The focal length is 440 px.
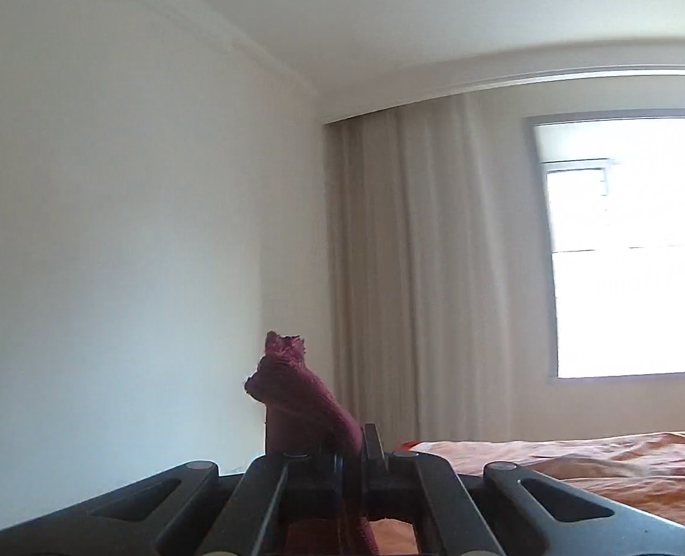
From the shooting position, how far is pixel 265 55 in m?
2.401

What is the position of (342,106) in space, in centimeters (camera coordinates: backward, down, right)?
(-300.1, -121.9, -0.4)

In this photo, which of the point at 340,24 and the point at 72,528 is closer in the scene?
the point at 72,528

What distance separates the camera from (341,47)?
2.483 metres

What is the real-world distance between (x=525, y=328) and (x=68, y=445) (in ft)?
7.989

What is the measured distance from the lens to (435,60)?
2.614m

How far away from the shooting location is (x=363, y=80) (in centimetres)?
288.7

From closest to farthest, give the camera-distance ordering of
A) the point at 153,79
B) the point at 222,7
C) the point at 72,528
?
1. the point at 72,528
2. the point at 153,79
3. the point at 222,7

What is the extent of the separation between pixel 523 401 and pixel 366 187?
1723 millimetres

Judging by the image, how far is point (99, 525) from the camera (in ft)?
0.199

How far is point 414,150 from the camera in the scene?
9.456ft

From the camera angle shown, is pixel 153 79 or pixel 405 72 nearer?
pixel 153 79

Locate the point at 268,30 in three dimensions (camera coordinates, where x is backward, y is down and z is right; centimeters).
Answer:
(-223.9, -142.1, -41.8)

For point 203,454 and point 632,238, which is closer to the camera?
point 203,454

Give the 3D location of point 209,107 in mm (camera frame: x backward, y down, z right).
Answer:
(-2000, -838, -643)

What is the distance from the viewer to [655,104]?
222.7 cm

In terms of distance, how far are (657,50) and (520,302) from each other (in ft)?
6.266

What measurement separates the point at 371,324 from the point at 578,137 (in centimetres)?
198.0

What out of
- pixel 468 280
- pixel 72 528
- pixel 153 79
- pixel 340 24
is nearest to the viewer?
pixel 72 528

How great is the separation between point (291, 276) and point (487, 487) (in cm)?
248.8

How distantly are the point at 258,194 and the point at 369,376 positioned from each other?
4.402 ft

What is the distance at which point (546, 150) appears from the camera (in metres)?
2.971

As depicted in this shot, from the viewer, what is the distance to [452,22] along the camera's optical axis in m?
2.213
